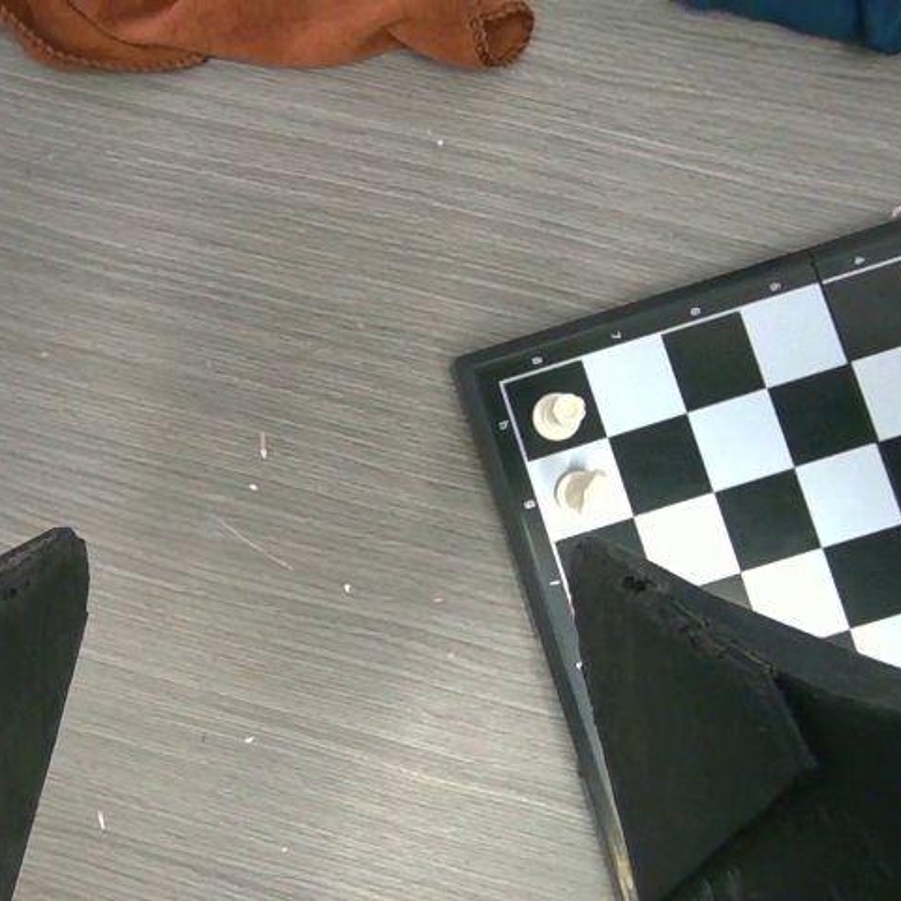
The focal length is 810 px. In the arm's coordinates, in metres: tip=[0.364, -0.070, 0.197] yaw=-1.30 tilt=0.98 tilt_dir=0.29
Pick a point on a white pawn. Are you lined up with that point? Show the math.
White pawn: at (564, 408)
Going straight down, the gripper lands at: (347, 545)
Gap right in the image ≈ 0.077 m
Gap up in the image ≈ 0.048 m
Image right, in the arm's axes = (cos(yaw), sin(yaw)) = (cos(-1.30), sin(-1.30)) = (0.267, -0.964)
Image up, in the arm's axes = (-sin(yaw), cos(yaw)) = (0.964, 0.267)
Move = gap right * image right + gap up * image up = 0.077 * (0.267, -0.964) + 0.048 * (0.964, 0.267) = (0.067, -0.061) m
New position = tip + move = (0.364, -0.070) + (0.067, -0.061) = (0.431, -0.131) m
Length of the move = sqrt(0.067^2 + (-0.061)^2) = 0.091 m
Lined up (within 0.02 m)? 0.091 >= 0.02, so no
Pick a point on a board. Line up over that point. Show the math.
Board: at (839, 442)
Going straight down, the gripper lands at: (347, 545)
Gap right in the image ≈ 0.185 m
Gap up in the image ≈ 0.039 m
Image right, in the arm's axes = (cos(yaw), sin(yaw)) = (cos(-1.30), sin(-1.30)) = (0.267, -0.964)
Image up, in the arm's axes = (-sin(yaw), cos(yaw)) = (0.964, 0.267)
Move = gap right * image right + gap up * image up = 0.185 * (0.267, -0.964) + 0.039 * (0.964, 0.267) = (0.087, -0.168) m
New position = tip + move = (0.364, -0.070) + (0.087, -0.168) = (0.451, -0.238) m
Length of the move = sqrt(0.087^2 + (-0.168)^2) = 0.189 m
Lined up to begin with (within 0.02 m)? 0.189 >= 0.02, so no
